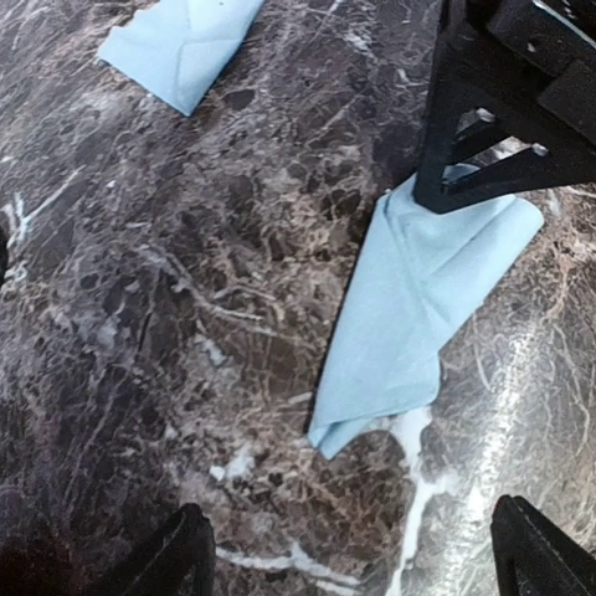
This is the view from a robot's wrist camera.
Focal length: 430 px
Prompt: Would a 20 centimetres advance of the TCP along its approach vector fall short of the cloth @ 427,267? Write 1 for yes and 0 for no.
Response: 0

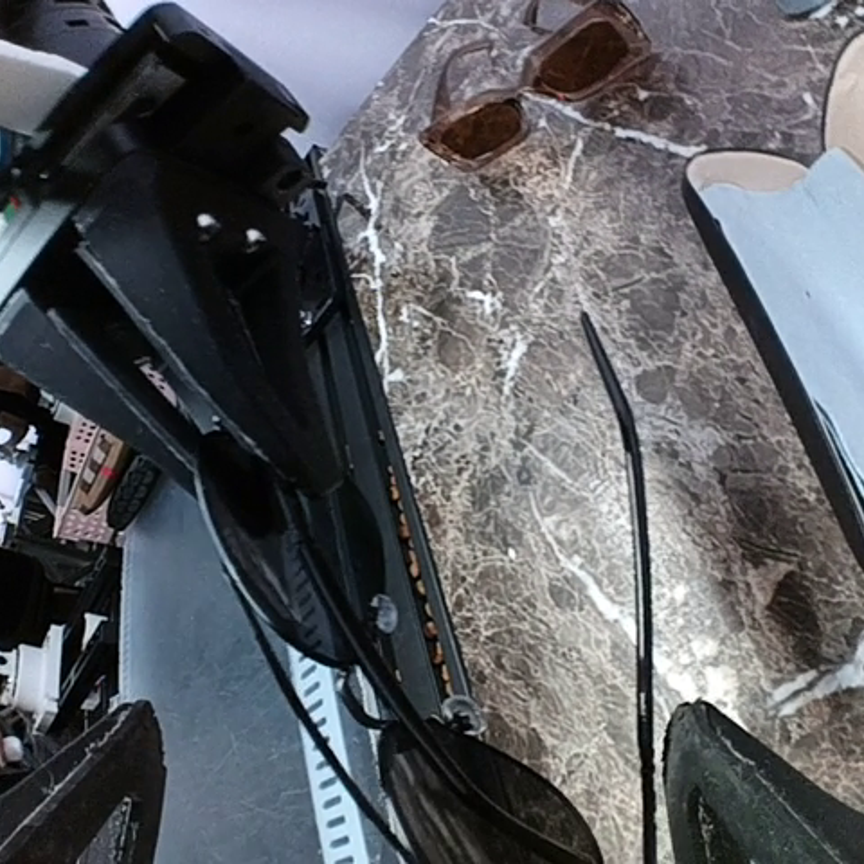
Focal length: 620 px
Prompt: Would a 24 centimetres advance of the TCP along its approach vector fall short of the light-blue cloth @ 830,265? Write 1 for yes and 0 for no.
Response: 0

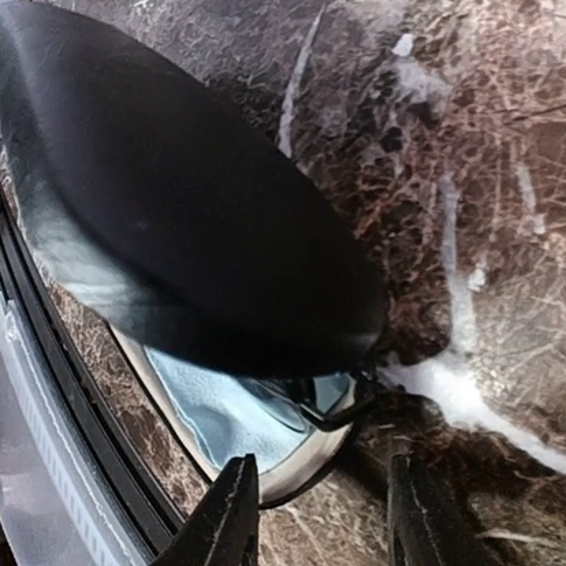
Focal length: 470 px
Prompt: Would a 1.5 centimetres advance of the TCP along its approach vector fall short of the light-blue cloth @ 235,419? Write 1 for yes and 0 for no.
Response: 1

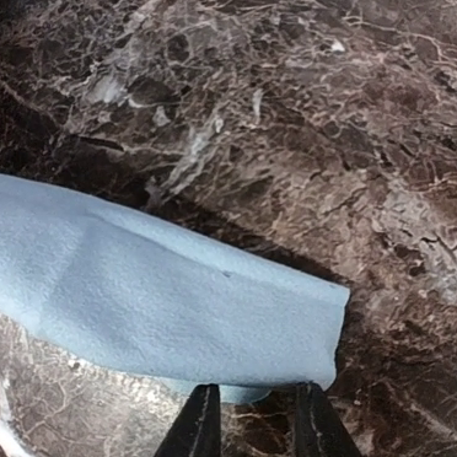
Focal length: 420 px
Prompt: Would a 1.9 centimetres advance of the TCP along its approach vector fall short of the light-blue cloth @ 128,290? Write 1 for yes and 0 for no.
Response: 0

